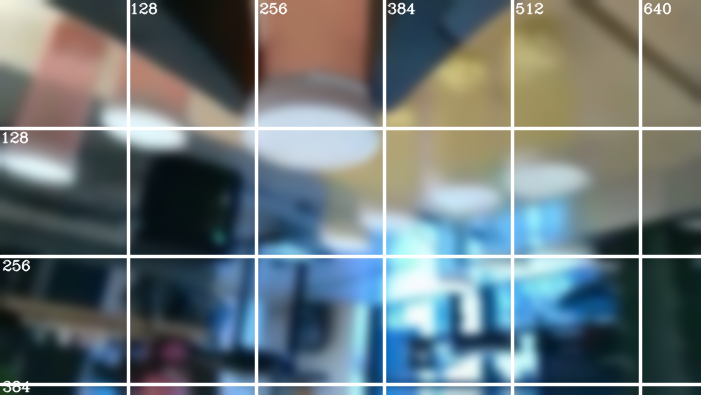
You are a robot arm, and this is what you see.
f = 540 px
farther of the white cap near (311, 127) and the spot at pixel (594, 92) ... the spot at pixel (594, 92)
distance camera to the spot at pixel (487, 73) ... 0.220 metres
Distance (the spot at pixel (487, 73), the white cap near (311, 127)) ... 0.141 metres
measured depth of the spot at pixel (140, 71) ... 0.169 metres
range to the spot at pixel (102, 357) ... 2.825 metres
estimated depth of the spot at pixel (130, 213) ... 3.181 metres
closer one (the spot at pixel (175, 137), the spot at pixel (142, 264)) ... the spot at pixel (175, 137)
